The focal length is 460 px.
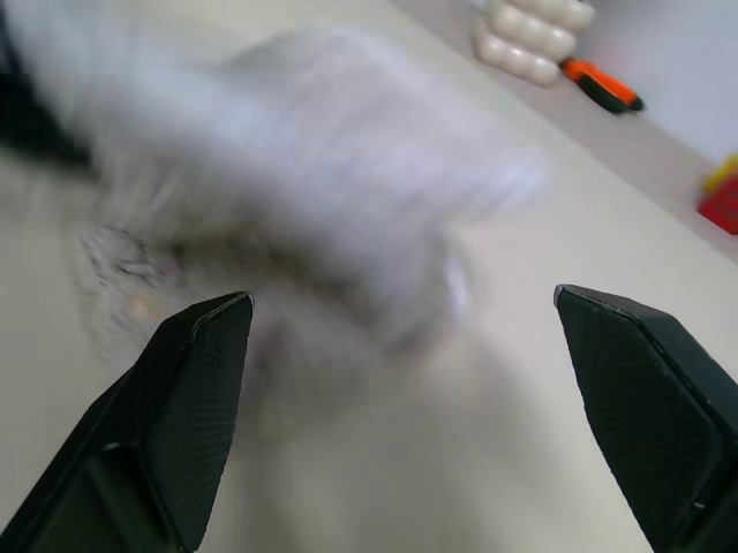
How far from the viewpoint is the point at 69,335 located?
12.6cm

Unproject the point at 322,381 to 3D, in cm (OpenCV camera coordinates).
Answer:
(-1.2, 3.2, 13.8)

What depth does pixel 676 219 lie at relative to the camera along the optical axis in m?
0.316

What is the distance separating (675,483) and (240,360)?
0.249 feet

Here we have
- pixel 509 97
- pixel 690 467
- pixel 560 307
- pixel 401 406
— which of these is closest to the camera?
pixel 690 467

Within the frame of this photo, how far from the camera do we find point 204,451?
72mm

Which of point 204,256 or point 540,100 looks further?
point 540,100

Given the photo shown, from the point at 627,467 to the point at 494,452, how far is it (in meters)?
0.067

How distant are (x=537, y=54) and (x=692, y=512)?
469 millimetres

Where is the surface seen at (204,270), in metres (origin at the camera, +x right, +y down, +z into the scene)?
(-0.052, -0.002, 0.149)

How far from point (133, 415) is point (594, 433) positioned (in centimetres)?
8.0

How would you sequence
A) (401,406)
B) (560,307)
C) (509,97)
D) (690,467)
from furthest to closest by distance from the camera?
(509,97)
(401,406)
(560,307)
(690,467)

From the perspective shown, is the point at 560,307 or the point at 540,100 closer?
the point at 560,307

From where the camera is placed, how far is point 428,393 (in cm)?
14.8

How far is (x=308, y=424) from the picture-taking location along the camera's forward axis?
5.06 inches

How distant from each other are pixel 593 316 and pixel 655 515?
0.034 metres

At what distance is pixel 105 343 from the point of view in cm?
12.7

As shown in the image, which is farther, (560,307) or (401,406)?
(401,406)

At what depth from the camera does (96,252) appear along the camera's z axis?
14.4 centimetres

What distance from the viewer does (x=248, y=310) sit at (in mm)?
100

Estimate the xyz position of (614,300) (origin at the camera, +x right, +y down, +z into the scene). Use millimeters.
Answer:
(48, 5, 86)

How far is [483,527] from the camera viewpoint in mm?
122

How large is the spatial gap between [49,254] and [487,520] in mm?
152
